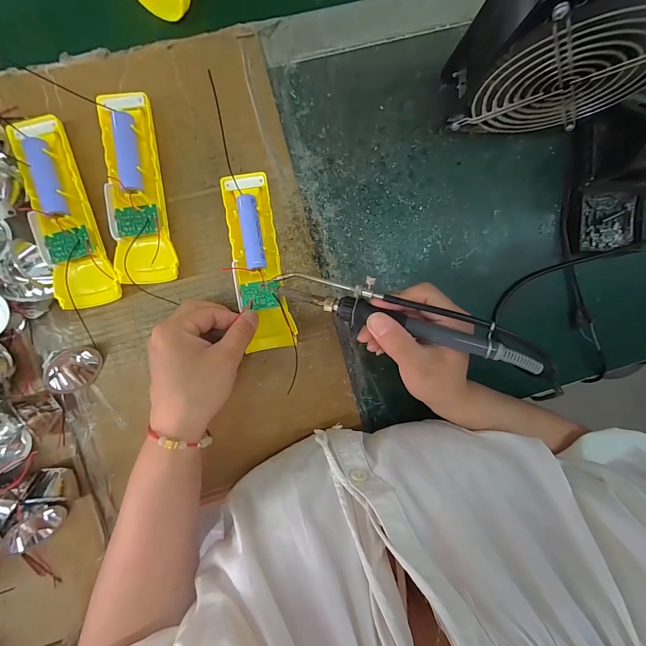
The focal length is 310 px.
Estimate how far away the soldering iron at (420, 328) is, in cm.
23.6
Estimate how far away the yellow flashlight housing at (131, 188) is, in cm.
27.2
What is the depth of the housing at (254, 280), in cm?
28.5
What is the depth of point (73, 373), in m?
0.257
